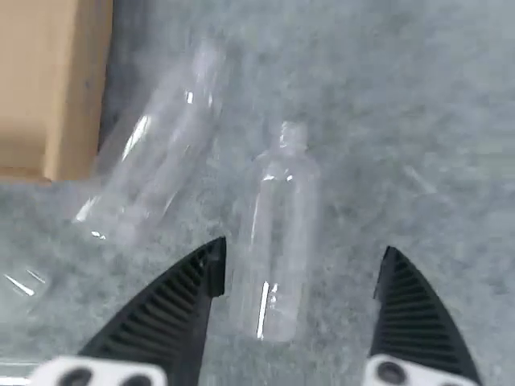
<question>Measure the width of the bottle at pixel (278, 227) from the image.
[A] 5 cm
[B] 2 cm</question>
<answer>A</answer>
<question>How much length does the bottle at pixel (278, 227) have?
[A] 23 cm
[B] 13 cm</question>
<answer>B</answer>
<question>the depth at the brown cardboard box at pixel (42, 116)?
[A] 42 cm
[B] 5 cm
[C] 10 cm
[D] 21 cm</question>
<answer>D</answer>
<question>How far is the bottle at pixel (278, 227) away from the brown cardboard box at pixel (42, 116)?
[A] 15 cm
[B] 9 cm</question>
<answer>A</answer>
